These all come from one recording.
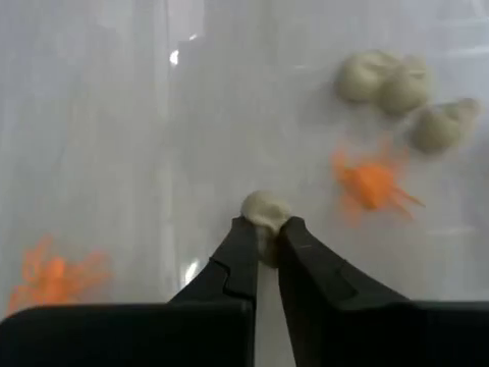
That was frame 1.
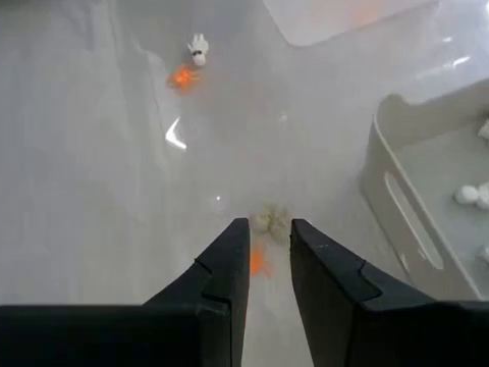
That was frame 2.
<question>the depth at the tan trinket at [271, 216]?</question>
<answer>10 in.</answer>
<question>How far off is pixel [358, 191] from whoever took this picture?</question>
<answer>10 in.</answer>
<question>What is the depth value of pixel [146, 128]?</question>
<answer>12 in.</answer>
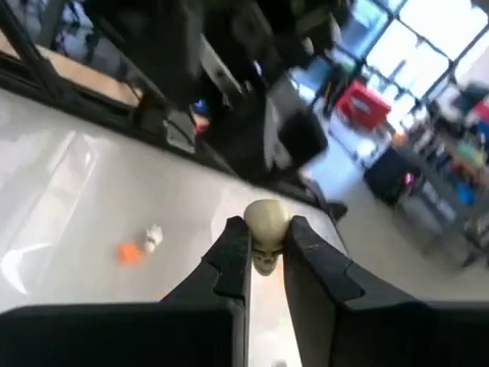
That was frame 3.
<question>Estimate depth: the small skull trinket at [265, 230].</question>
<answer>4 in.</answer>
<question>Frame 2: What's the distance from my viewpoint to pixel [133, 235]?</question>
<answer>10 in.</answer>
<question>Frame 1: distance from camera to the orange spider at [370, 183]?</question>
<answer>5 in.</answer>
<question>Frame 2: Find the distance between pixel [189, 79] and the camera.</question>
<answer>12 in.</answer>
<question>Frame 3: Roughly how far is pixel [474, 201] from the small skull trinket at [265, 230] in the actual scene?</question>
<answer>141 in.</answer>
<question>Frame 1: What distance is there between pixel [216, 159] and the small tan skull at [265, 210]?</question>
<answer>1 in.</answer>
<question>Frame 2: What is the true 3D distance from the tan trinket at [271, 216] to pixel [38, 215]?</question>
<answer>8 in.</answer>
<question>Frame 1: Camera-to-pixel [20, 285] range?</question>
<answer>4 in.</answer>
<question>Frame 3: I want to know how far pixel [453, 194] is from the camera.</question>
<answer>121 in.</answer>
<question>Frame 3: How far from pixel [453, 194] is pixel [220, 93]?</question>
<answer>138 in.</answer>
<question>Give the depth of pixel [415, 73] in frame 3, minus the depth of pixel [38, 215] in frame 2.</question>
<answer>145 in.</answer>
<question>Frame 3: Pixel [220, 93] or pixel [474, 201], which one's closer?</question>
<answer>Pixel [220, 93].</answer>
